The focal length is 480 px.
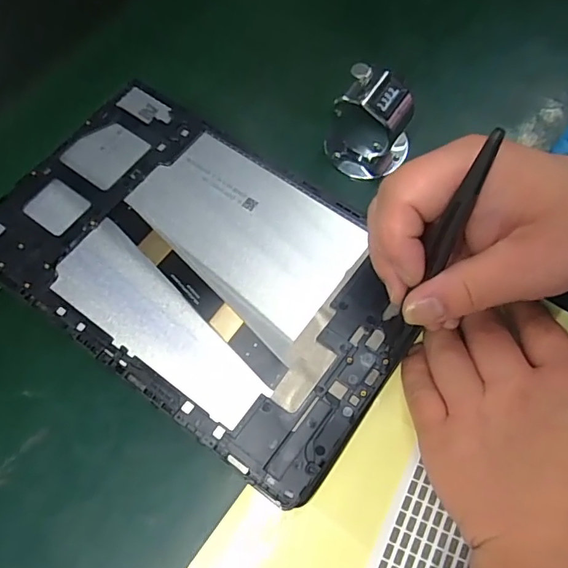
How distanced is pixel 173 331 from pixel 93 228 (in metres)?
0.082

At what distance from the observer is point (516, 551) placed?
0.182 metres

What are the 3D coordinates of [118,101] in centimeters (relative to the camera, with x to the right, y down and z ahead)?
(-10.5, -11.5, 32.2)

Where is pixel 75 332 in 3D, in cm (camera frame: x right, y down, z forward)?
(-11.0, 2.7, 25.9)

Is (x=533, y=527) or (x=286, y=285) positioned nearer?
(x=533, y=527)

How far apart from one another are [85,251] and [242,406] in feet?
0.420

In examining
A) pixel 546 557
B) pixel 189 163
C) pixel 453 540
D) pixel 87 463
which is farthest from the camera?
pixel 189 163

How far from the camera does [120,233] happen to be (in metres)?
0.283

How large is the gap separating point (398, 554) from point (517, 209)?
0.170 m

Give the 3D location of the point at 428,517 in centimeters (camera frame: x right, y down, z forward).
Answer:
(7.3, 11.8, 23.3)

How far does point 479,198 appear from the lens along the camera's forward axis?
0.631 ft

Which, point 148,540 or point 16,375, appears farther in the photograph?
point 16,375

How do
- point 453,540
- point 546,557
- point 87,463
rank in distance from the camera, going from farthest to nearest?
point 87,463
point 453,540
point 546,557

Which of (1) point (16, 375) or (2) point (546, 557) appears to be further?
(1) point (16, 375)

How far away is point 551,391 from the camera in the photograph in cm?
21.2

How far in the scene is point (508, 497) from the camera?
19.5cm

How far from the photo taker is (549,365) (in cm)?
22.2

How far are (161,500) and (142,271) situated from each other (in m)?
0.122

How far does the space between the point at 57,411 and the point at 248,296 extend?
0.406ft

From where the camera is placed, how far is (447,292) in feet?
0.660

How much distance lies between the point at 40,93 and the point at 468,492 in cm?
39.4

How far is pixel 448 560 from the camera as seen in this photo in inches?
8.83

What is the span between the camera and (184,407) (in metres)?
0.239
